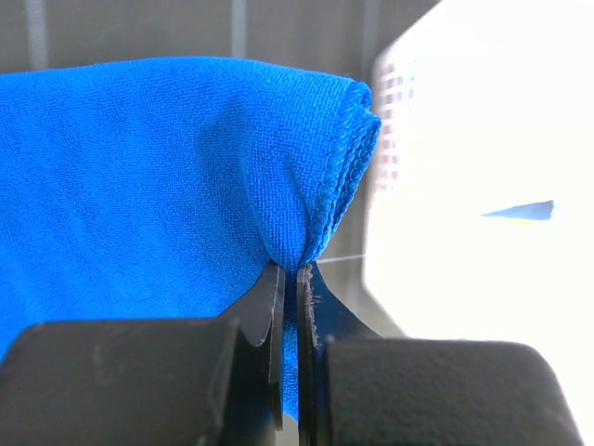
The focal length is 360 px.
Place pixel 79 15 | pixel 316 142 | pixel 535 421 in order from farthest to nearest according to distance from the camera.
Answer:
pixel 79 15 → pixel 316 142 → pixel 535 421

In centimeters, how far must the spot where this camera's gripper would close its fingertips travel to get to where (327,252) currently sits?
14.8

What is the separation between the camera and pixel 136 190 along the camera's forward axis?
0.491ft

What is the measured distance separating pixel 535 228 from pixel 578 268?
6.4 centimetres

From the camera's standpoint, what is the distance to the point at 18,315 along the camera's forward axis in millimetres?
170

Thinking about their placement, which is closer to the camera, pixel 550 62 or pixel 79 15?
pixel 79 15

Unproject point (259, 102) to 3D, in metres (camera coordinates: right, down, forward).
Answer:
(-0.013, -0.041, 0.125)

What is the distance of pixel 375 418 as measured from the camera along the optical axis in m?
0.030

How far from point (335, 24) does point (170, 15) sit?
4.61 inches

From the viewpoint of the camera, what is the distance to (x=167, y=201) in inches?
5.88

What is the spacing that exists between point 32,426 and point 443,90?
9.14 inches

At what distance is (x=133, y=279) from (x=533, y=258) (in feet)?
1.464

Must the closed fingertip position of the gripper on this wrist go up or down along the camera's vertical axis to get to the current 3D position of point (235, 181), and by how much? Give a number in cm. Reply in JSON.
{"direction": "up", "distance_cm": 3.4}

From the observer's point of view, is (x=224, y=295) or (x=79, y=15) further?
(x=79, y=15)

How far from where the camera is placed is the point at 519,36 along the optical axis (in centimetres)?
28.5

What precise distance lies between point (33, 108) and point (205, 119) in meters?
0.074

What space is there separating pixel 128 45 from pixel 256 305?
181 mm

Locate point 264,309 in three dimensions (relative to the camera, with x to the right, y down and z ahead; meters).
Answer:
(-0.008, 0.021, 0.088)

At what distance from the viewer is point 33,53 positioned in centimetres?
18.0

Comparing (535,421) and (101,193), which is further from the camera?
(101,193)

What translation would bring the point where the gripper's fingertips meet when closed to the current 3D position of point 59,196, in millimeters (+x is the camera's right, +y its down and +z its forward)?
(-100, -29, 6)

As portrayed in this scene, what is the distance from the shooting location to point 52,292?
16.7cm

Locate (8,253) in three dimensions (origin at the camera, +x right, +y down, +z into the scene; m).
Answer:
(-0.132, 0.014, 0.163)

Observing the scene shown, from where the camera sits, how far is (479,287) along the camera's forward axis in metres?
0.376

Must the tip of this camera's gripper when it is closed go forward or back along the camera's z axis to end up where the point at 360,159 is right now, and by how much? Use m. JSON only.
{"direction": "back", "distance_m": 0.018}

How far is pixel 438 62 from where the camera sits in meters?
0.213

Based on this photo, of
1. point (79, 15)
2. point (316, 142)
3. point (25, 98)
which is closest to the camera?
point (316, 142)
